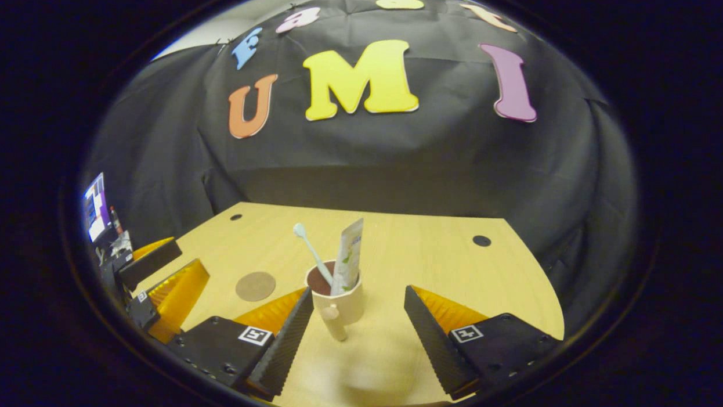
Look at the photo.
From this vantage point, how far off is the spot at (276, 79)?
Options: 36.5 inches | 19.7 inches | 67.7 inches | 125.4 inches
19.7 inches
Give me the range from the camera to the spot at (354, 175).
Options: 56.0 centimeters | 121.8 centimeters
56.0 centimeters
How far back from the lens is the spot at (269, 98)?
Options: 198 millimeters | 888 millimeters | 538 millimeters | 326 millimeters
538 millimeters
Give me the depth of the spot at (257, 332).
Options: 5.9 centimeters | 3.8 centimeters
5.9 centimeters
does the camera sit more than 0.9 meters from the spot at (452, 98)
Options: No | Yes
No
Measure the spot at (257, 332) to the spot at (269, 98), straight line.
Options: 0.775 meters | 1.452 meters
0.775 meters
